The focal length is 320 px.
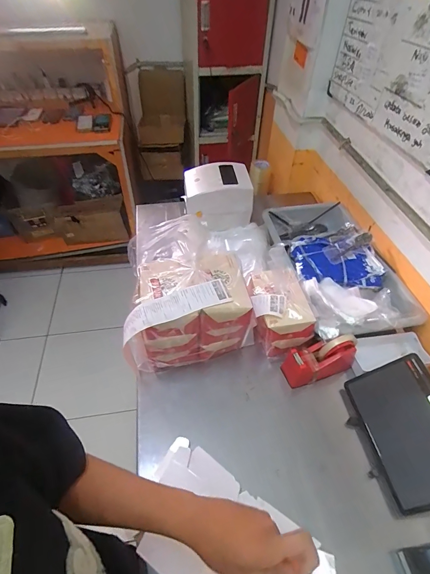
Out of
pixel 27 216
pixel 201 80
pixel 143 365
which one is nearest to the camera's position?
pixel 143 365

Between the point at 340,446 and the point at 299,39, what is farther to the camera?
the point at 299,39

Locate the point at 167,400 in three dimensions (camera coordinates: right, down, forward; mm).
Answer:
(-112, 267, 757)

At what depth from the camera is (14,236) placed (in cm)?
200.6

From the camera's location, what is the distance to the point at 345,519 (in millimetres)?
596

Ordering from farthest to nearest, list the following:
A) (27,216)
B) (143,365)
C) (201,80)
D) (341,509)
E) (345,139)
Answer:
(27,216) > (201,80) > (345,139) > (143,365) > (341,509)

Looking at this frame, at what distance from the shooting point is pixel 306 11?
101.6 centimetres

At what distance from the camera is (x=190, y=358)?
0.737 meters

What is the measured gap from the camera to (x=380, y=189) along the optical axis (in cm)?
88.9

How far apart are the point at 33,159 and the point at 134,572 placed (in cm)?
187.9

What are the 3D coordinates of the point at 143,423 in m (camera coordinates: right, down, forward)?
(-0.163, 0.310, 0.732)

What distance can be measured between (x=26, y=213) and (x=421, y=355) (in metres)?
2.078

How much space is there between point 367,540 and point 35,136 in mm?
1975

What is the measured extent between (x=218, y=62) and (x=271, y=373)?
4.780 feet

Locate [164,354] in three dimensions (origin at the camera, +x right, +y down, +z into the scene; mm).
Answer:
(-112, 149, 711)

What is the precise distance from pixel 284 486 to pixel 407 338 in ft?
1.471

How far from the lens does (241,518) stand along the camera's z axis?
37.8 cm

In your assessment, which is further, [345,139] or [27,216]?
[27,216]

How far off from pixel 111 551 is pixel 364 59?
48.04 inches

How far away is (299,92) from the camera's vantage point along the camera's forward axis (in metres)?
1.150

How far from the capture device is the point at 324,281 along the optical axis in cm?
82.6

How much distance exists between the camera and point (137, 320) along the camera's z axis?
62.9cm

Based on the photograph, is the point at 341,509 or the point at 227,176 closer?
the point at 341,509
